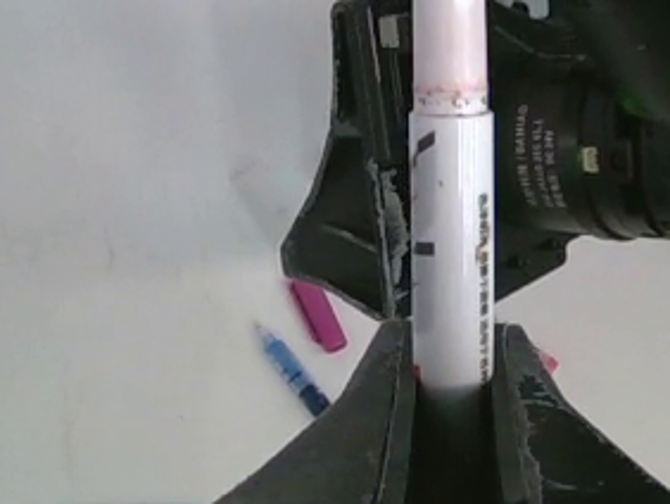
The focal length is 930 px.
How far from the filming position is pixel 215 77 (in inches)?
19.40

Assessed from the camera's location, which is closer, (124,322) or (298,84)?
(124,322)

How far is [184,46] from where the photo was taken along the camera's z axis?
0.50 meters

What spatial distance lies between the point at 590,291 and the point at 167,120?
0.23 m

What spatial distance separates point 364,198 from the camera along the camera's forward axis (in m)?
0.31

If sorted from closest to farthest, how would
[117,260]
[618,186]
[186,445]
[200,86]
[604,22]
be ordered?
[604,22] < [618,186] < [186,445] < [117,260] < [200,86]

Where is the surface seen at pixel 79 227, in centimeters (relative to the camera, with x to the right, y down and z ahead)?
(-11.6, -1.2, 44.7)

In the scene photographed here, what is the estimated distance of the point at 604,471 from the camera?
0.08m

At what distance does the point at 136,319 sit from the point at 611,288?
0.768 feet

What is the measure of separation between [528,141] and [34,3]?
33.6 cm

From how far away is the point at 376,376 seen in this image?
117 mm

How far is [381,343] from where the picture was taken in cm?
13.2

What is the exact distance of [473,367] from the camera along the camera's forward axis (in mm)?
111

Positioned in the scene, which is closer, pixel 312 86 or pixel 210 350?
pixel 210 350

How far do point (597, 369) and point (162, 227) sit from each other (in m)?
0.22

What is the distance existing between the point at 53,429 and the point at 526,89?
0.26 m

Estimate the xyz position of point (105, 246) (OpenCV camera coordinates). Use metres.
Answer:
(-0.104, -0.003, 0.444)

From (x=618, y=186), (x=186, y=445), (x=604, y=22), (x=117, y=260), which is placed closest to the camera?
(x=604, y=22)

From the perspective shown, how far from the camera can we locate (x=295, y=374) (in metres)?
0.42

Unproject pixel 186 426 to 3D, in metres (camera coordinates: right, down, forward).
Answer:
(-0.063, 0.075, 0.412)

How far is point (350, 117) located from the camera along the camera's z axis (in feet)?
0.95

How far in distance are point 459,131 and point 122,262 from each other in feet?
1.17
